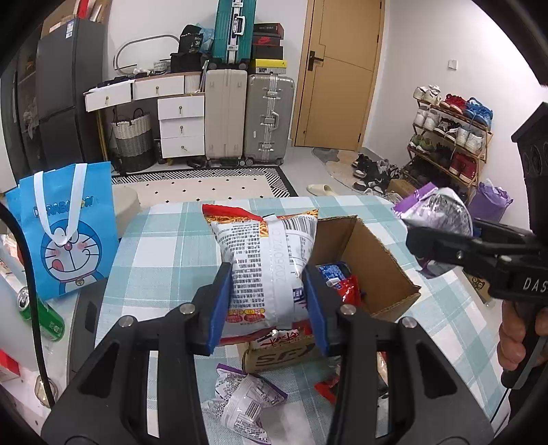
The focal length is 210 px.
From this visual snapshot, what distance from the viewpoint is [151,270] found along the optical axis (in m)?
0.38

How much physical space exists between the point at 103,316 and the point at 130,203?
3.040 ft

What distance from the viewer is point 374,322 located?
59 mm

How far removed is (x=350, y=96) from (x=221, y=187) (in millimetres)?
2303

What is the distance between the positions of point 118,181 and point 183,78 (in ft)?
3.73

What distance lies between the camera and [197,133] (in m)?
1.77

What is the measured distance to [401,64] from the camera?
1.84 m

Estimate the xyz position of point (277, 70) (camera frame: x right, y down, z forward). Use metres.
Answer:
(0.095, -1.349, 1.637)

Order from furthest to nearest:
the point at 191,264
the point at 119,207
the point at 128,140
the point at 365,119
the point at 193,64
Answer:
the point at 365,119 > the point at 128,140 > the point at 193,64 > the point at 119,207 > the point at 191,264

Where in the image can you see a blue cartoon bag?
(68, 232)

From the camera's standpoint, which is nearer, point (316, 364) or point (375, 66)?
point (316, 364)

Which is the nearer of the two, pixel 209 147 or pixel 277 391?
pixel 277 391

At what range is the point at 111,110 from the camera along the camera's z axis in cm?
165.2

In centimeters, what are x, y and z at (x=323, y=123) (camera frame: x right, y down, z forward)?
(78.4, -127.9, 270.4)

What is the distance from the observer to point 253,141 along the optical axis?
1879 millimetres

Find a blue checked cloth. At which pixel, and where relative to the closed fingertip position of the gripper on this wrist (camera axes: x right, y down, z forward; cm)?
[164,246], offset (-23.3, 3.8, 30.3)

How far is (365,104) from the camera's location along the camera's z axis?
2.61 m

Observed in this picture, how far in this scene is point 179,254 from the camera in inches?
16.63

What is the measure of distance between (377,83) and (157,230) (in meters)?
3.39

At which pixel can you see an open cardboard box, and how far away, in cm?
[373, 260], 32.6 cm
